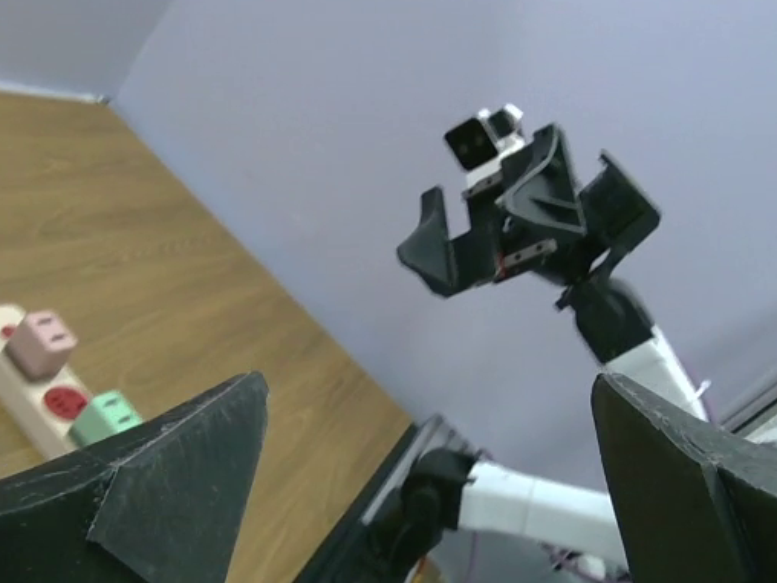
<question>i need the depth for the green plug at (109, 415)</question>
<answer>46.2 centimeters from the camera.</answer>
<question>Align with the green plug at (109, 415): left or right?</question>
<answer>For the green plug at (109, 415), it's left.</answer>
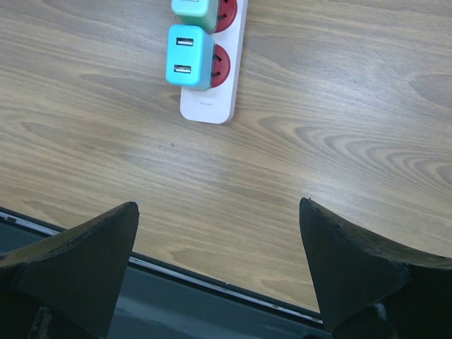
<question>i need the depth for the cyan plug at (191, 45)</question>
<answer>19.3 centimeters from the camera.</answer>
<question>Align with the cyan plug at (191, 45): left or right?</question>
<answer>For the cyan plug at (191, 45), it's left.</answer>
